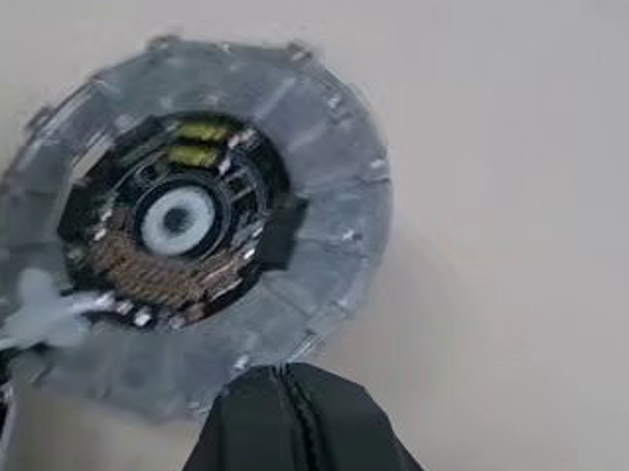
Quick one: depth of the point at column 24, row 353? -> The estimated depth of the point at column 24, row 353 from the camera is 15.1 cm.
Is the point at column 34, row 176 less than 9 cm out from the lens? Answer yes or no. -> No.
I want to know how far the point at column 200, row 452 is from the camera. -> In this image, the depth of the point at column 200, row 452 is roughly 7.4 cm.
